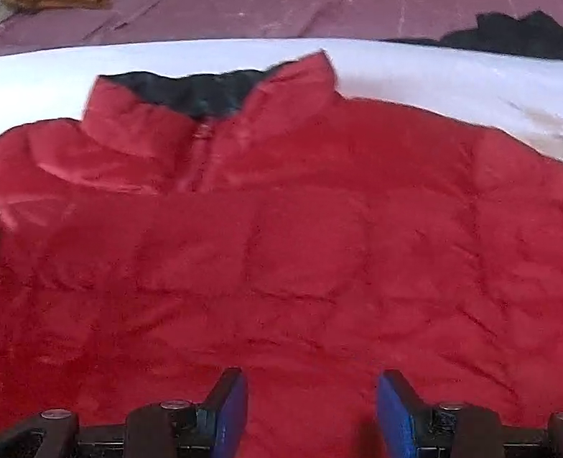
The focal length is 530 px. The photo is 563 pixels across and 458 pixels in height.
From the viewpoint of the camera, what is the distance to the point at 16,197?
290 millimetres

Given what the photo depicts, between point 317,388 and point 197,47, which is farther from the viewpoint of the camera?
point 197,47

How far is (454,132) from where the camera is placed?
321mm

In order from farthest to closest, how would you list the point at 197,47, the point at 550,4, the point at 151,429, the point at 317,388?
the point at 550,4, the point at 197,47, the point at 317,388, the point at 151,429

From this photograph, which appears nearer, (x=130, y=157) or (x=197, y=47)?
(x=130, y=157)

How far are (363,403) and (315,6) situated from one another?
1212mm

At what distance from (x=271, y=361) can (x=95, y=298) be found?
90 millimetres

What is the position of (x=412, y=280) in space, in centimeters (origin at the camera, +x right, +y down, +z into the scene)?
(5.9, 2.3, 23.2)

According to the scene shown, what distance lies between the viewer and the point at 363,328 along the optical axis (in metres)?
0.215

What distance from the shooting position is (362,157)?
300 millimetres

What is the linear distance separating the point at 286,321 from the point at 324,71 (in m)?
0.207

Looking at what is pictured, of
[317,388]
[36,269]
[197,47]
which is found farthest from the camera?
[197,47]

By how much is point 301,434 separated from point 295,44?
0.374 meters

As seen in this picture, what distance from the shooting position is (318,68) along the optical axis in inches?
14.26

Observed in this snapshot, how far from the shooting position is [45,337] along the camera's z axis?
0.219 meters

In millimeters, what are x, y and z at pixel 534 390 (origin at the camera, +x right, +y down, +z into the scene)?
(98, 62, 183)

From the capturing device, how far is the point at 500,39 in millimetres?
888

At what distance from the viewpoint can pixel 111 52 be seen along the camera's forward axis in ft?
1.586

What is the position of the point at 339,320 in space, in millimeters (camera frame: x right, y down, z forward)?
(24, 38, 219)

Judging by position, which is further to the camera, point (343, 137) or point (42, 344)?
point (343, 137)

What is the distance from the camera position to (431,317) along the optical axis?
0.216 m

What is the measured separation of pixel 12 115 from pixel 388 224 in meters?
0.342

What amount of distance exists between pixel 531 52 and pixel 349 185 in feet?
2.535
